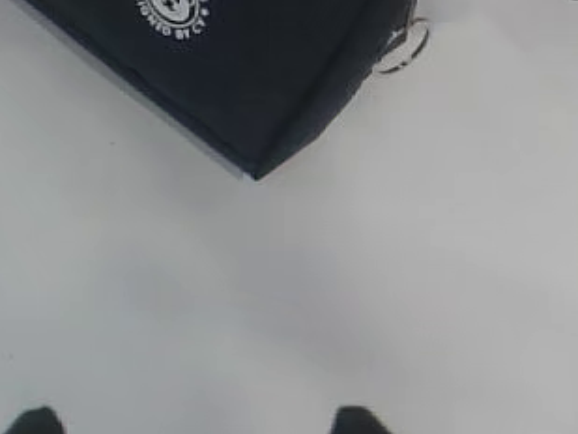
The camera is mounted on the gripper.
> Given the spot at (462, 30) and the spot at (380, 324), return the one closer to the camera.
the spot at (380, 324)
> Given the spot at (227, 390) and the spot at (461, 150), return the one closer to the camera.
the spot at (227, 390)
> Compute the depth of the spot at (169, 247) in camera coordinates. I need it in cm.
38.9 centimetres
